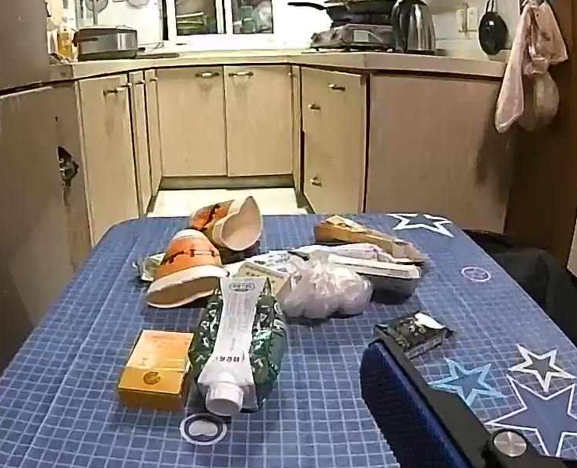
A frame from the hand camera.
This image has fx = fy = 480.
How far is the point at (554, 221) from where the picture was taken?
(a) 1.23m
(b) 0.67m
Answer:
a
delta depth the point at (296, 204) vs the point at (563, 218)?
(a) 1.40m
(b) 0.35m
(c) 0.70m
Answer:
a
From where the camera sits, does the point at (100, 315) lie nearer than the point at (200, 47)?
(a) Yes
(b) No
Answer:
a
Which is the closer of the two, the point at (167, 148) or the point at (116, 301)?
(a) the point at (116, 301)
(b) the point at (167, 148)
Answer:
a
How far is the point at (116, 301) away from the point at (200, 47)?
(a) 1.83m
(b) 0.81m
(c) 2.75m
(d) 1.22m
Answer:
c
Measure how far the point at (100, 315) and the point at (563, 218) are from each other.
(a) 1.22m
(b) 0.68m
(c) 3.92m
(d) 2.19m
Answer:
a
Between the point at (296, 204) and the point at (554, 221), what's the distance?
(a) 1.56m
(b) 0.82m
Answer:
a
